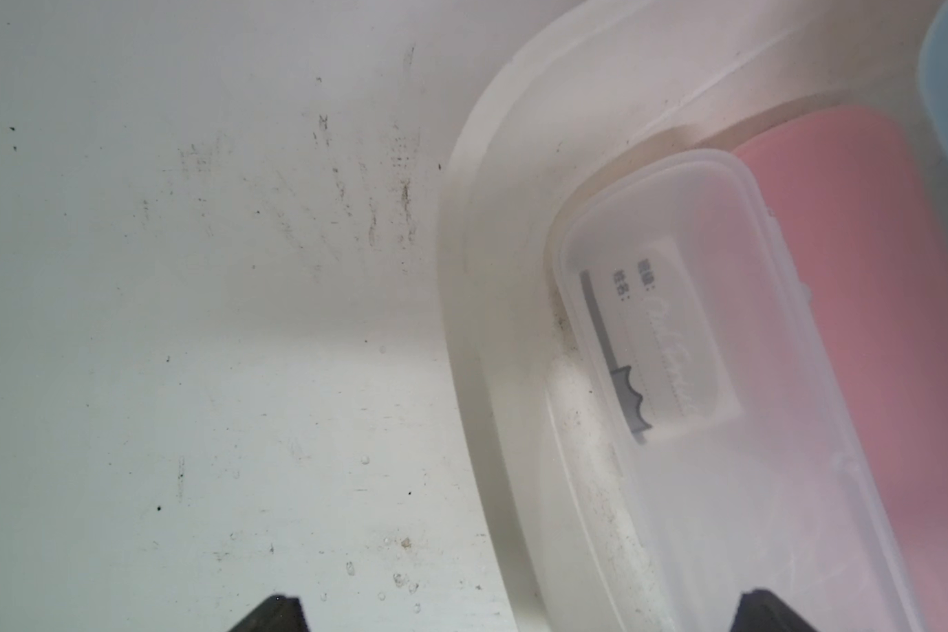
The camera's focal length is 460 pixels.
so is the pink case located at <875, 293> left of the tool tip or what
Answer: No.
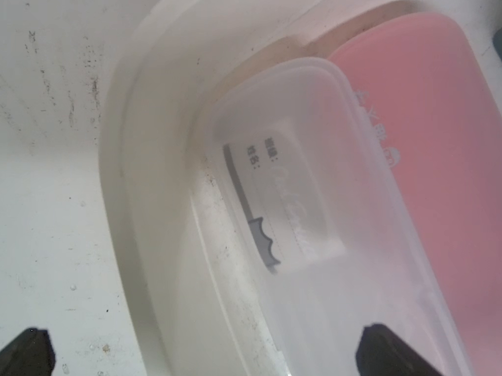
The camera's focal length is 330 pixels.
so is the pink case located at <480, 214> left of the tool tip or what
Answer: No.
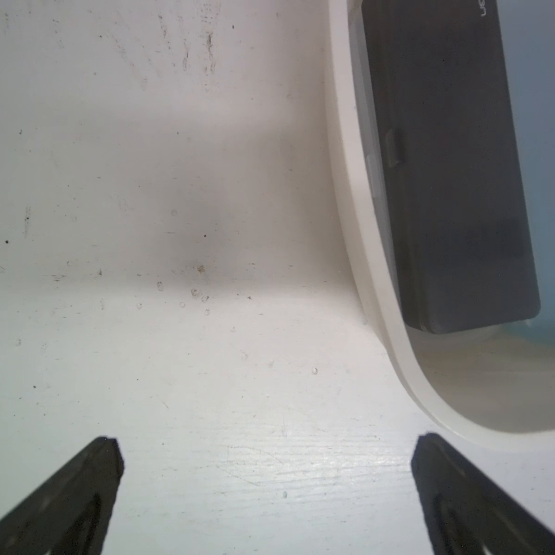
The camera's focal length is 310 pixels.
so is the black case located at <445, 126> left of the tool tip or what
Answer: No.
